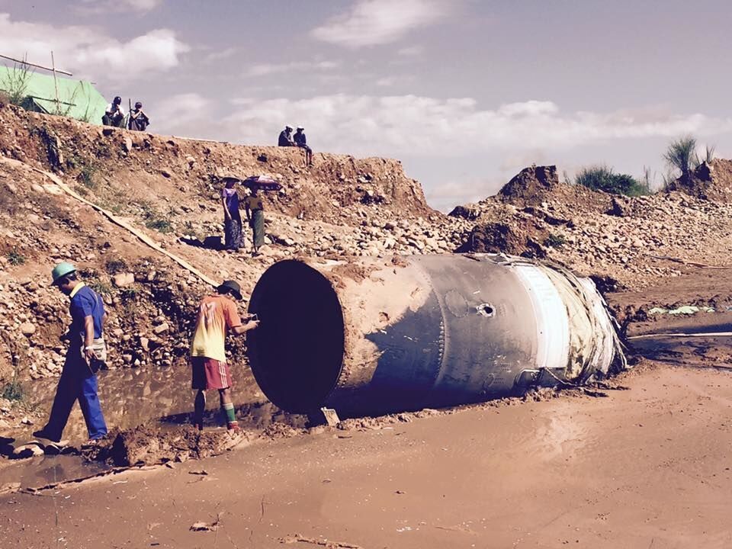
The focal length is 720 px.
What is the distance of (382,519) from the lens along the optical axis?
4.57m

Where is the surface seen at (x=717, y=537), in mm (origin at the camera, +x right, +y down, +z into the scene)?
(2064, 1540, 4238)

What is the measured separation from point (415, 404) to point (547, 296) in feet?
5.78

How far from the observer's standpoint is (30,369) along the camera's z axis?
9.52 meters

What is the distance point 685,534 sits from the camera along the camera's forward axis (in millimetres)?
4297

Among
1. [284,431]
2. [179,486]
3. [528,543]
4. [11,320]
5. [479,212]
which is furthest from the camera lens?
[479,212]

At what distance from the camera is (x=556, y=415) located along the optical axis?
6719mm

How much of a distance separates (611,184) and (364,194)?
1096 centimetres

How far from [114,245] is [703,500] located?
976 cm

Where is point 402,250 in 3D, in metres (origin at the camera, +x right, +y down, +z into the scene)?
(0.87, -0.57, 17.06)

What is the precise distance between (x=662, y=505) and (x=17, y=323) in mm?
8454

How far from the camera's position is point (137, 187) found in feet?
54.4

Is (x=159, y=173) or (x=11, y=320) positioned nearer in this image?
(x=11, y=320)

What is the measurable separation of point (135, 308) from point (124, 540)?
676 centimetres

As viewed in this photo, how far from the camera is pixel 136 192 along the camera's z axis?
53.8ft

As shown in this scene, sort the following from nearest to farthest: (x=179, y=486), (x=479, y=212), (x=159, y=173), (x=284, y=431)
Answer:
(x=179, y=486)
(x=284, y=431)
(x=159, y=173)
(x=479, y=212)

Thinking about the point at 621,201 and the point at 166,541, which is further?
the point at 621,201

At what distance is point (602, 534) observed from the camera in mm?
4320

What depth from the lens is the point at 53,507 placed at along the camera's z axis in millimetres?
4984

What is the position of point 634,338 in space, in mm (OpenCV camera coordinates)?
(3978, 945, 10727)

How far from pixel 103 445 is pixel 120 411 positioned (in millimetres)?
1982

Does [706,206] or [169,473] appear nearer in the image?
[169,473]

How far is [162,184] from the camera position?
1706 centimetres
